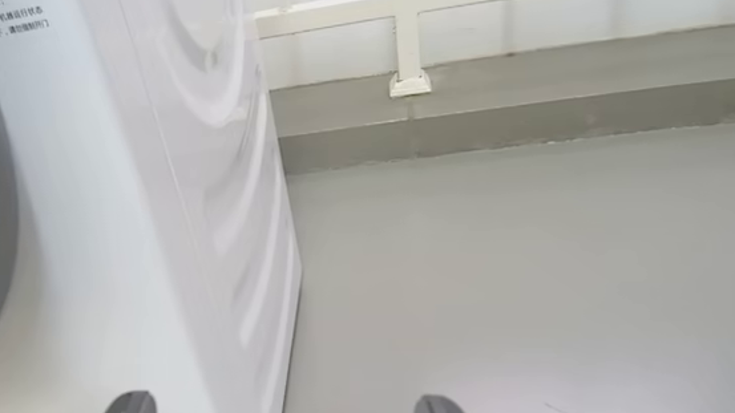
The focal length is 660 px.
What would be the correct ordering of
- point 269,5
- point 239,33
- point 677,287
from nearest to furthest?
point 239,33 → point 677,287 → point 269,5

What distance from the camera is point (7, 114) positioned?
0.329 meters

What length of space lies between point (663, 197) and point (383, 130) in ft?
1.384

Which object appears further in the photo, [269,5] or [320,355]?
[269,5]

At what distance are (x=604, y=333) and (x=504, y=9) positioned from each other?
726 millimetres

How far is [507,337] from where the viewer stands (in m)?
0.731

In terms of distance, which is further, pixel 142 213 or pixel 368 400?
pixel 368 400

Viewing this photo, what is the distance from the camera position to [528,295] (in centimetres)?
79.6

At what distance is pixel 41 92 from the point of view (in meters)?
0.324

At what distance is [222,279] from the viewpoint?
484 millimetres

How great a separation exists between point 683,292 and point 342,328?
379 millimetres

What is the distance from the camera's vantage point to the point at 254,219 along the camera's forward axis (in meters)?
0.612

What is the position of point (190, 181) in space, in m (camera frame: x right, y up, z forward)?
(-0.120, 0.018, 0.438)

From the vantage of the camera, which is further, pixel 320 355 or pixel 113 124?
pixel 320 355

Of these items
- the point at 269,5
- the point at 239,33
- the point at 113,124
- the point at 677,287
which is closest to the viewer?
the point at 113,124

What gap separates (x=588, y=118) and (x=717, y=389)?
1.861ft

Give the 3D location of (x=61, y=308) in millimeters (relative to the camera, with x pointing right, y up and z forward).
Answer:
(-196, -64, 390)

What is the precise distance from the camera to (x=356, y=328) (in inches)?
30.49

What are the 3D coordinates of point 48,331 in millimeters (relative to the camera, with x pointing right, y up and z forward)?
(-211, -81, 398)

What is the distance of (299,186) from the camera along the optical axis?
1.118 meters

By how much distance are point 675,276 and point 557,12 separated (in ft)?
2.077

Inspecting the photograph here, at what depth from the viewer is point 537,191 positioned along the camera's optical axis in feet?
3.298

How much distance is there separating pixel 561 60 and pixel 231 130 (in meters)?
0.848
